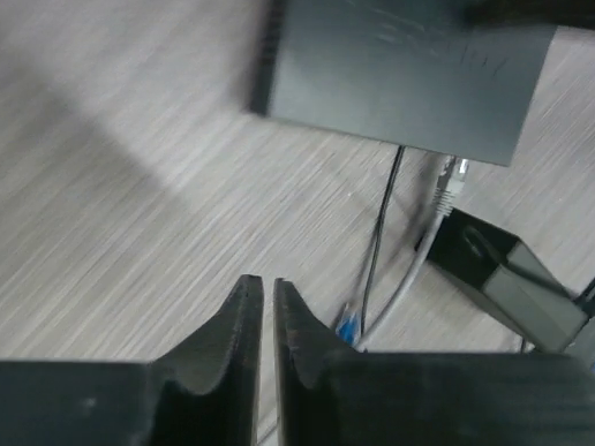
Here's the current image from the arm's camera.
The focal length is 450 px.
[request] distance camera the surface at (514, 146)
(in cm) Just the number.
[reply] 27.4
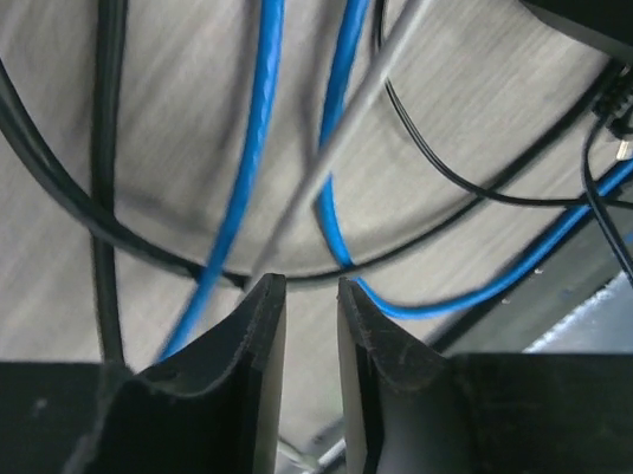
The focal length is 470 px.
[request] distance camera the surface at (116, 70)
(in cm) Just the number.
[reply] 11.3
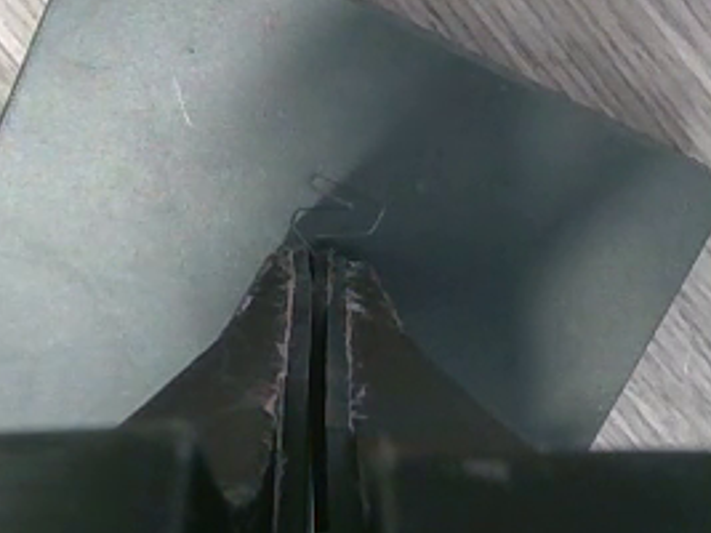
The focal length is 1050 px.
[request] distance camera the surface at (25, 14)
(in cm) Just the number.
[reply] 16.8
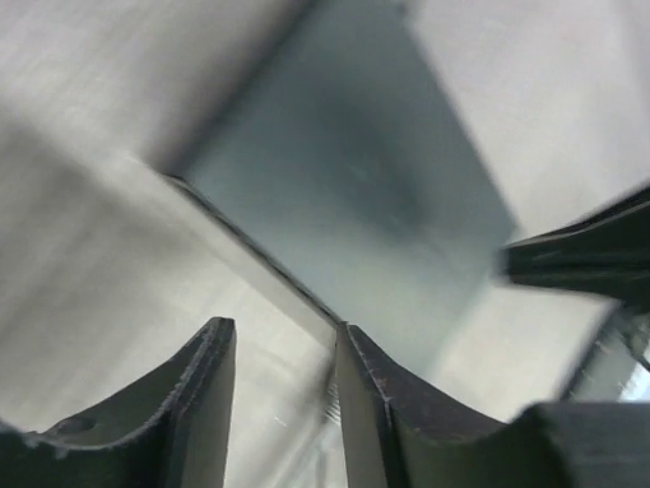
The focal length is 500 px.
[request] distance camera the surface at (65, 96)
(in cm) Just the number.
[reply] 14.2
